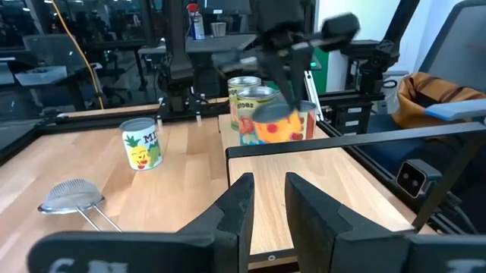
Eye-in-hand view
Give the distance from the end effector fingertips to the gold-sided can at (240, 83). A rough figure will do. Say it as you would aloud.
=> thirty-nine centimetres
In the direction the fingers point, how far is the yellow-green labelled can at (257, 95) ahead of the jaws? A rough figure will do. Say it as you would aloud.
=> thirty-one centimetres
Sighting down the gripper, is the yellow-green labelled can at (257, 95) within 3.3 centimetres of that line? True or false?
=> true
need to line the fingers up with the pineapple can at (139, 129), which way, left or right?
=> left
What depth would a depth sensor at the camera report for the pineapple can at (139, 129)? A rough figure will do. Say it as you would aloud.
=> forty-five centimetres
